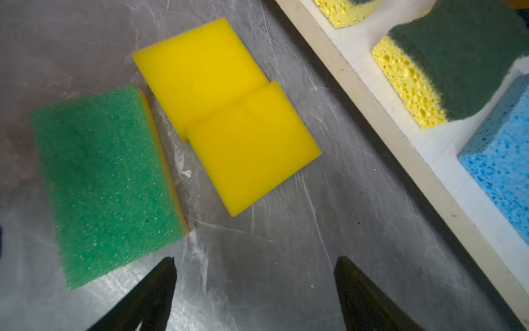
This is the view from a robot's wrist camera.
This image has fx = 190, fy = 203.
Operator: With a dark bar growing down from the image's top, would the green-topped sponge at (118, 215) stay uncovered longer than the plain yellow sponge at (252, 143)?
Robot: yes
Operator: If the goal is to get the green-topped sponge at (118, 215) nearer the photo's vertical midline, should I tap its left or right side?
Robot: left
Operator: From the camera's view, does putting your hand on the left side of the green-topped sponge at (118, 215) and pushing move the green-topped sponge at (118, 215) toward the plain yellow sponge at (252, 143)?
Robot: yes
